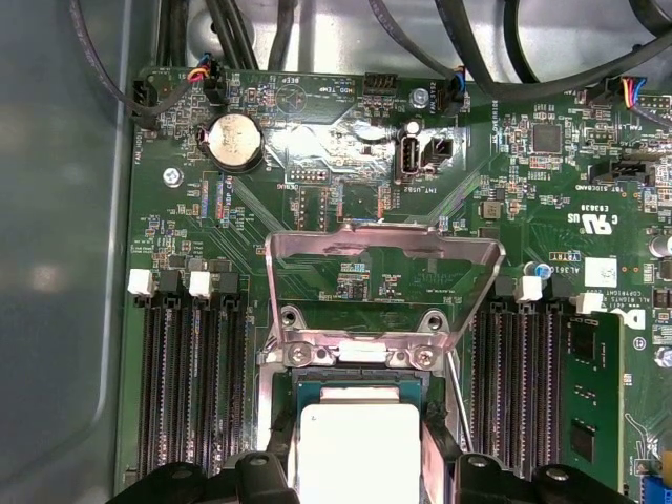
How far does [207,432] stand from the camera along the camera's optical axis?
0.15m

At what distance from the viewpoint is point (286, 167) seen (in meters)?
0.16

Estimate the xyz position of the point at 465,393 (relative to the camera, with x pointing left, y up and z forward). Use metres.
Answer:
(-0.050, -0.052, 0.159)

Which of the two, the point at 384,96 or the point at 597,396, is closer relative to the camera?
the point at 597,396

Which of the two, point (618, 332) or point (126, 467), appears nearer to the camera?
point (618, 332)

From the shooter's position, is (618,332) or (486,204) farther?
(486,204)

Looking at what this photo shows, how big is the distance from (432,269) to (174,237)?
101 millimetres

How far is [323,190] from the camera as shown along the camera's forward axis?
0.535ft

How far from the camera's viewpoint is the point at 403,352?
156mm

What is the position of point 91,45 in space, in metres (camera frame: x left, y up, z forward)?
(0.074, 0.065, 0.126)

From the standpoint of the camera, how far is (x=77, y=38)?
0.421ft

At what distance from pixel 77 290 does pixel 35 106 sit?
56 mm

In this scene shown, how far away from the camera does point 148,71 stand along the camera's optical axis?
16.2 cm

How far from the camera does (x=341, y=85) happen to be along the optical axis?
165 millimetres

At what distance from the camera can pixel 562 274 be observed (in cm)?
16.5

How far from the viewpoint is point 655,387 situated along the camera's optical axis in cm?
16.4

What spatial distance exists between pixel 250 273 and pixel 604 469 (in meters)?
0.14

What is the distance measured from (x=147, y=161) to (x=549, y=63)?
0.577 ft

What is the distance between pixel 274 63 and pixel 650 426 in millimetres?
214

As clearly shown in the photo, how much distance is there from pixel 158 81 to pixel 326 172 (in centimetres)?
7.5

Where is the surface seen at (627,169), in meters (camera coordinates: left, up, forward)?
(-0.113, 0.034, 0.159)
